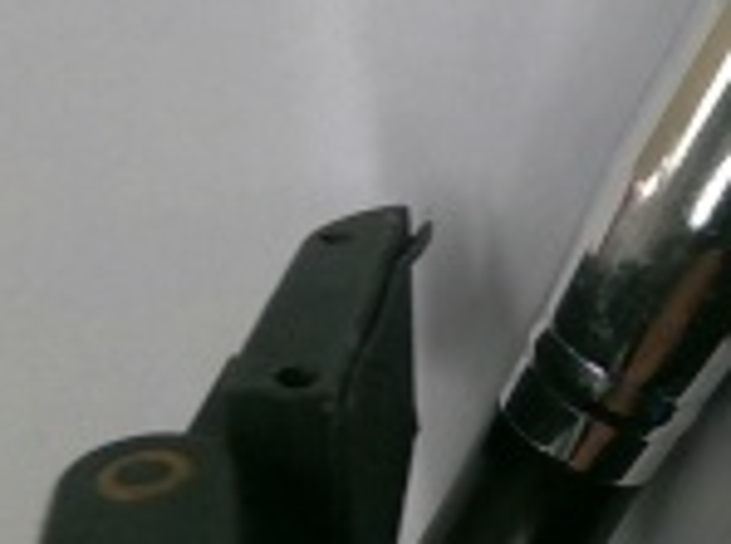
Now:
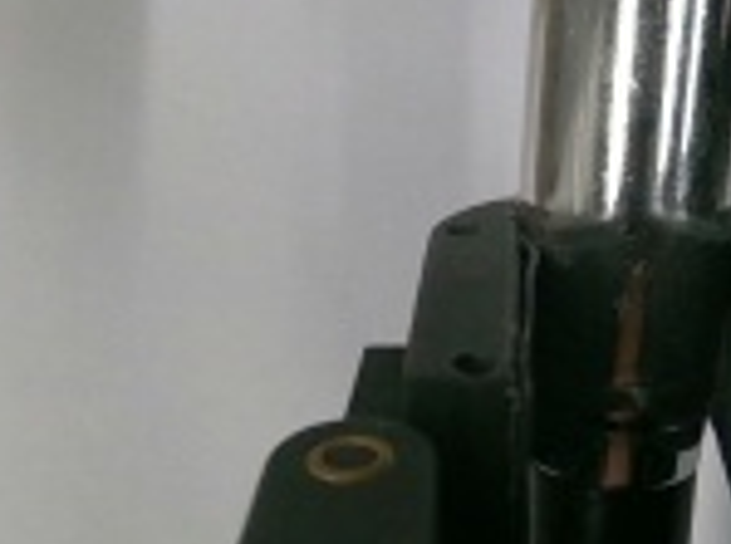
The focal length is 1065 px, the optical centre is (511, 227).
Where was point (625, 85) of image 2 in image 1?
moved
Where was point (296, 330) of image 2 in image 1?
out of view
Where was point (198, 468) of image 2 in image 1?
out of view
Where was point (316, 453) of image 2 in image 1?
on the gripper
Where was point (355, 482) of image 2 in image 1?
on the gripper
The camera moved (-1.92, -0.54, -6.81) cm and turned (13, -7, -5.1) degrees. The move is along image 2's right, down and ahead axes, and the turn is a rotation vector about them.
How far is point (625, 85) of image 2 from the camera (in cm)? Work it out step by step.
Match in image 1: it moved, so can't triangulate
Depth by eye ≈ 9.1 cm
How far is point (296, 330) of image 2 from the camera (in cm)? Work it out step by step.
Match in image 1: out of view, so can't triangulate
Depth by eye ≈ 20.0 cm
